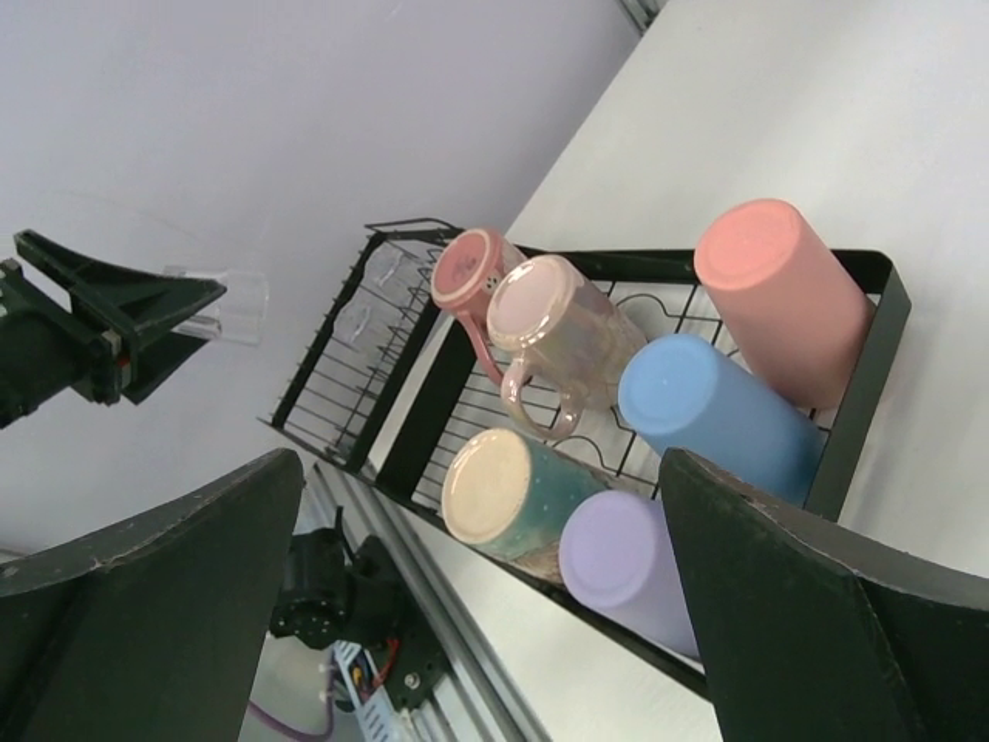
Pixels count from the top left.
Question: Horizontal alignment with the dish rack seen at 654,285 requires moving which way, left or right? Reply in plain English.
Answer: Measured against the claw, the dish rack seen at 654,285 lies right.

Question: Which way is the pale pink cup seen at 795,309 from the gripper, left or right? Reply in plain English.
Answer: The pale pink cup seen at 795,309 lies to the gripper's right.

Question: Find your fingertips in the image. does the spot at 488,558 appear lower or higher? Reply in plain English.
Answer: The spot at 488,558 is lower in the image.

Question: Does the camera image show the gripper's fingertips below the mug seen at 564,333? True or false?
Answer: True.

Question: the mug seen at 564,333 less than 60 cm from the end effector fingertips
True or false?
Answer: true

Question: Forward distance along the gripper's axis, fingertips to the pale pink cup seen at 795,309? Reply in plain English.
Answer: Moving straight along its axis, the tool tip reaches the level of the pale pink cup seen at 795,309 after 15.7 cm.

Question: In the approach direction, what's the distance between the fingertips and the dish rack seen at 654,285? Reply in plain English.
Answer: Along the tool axis, the dish rack seen at 654,285 sits beyond the tool tip by 33.3 cm.

